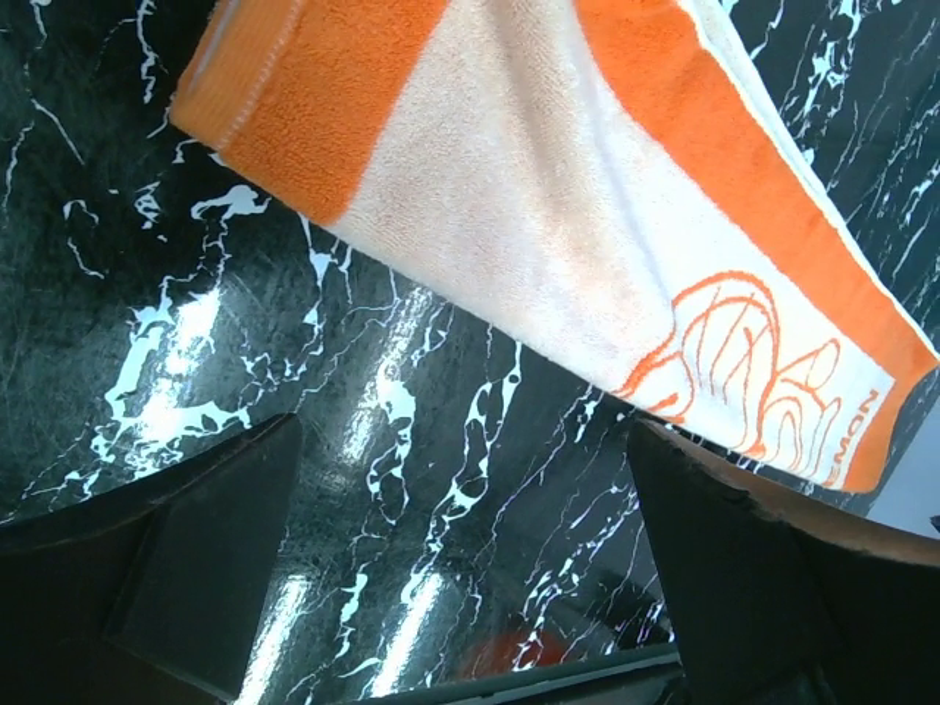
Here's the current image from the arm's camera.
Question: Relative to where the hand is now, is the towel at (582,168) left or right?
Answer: Right, no doubt.

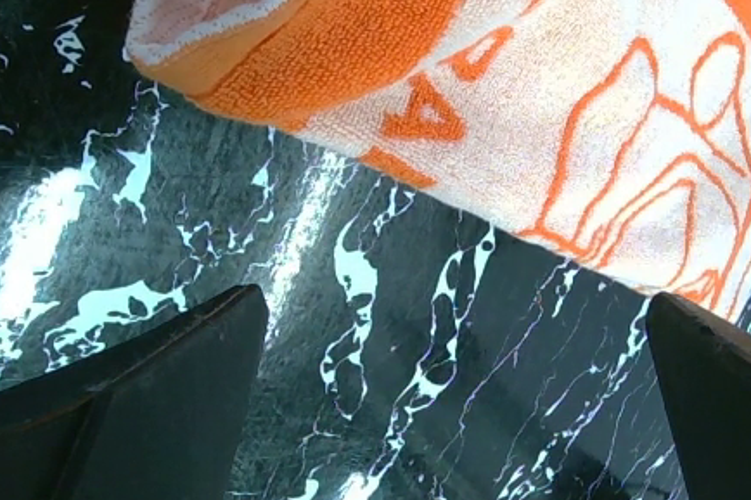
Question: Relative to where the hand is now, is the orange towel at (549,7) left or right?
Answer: Right, no doubt.

